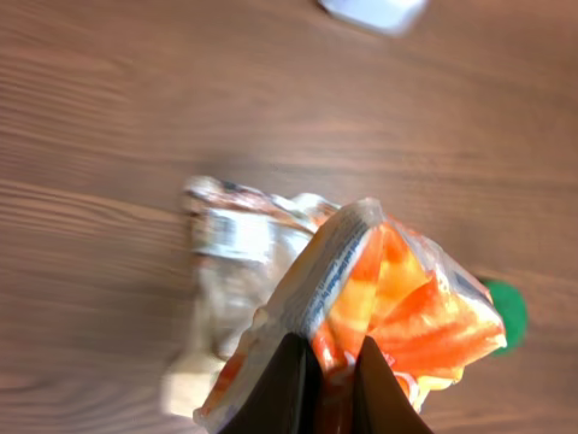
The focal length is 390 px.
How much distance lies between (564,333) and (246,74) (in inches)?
18.40

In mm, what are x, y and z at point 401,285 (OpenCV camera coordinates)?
(29, 18, 99)

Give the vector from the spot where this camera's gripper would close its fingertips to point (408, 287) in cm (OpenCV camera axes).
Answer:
(2.3, -1.6, 0.5)

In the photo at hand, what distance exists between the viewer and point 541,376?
0.43m

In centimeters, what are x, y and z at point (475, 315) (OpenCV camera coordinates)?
(5.1, 2.7, 10.2)

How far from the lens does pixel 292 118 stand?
392mm

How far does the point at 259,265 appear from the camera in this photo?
340 mm

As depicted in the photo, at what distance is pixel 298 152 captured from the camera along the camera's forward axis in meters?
0.39

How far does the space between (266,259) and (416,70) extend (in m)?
0.26

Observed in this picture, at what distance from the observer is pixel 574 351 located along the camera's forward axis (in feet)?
1.44

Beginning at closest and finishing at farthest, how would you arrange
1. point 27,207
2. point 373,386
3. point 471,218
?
point 373,386 → point 27,207 → point 471,218

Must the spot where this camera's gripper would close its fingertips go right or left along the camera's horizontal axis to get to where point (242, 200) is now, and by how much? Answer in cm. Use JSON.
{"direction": "left", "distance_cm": 4.7}

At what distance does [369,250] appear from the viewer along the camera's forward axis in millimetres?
92

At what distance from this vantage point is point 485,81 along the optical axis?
1.393 feet

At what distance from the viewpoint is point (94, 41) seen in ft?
1.20

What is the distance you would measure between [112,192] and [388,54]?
30.6 centimetres

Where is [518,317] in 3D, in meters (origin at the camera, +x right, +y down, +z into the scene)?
(0.208, 0.092, 0.335)

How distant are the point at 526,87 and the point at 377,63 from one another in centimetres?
18.8

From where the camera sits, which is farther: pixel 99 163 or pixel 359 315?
pixel 99 163

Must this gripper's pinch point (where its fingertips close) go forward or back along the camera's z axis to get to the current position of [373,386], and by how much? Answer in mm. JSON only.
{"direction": "back", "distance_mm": 28}

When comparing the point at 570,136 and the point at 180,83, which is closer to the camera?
the point at 180,83

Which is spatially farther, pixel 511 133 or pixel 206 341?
pixel 511 133

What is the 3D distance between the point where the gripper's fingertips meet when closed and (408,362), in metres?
0.03

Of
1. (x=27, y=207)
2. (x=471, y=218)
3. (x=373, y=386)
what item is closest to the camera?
(x=373, y=386)

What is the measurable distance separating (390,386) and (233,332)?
0.30 m

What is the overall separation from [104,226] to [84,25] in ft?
0.59

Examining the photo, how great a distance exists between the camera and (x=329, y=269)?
9.2 cm
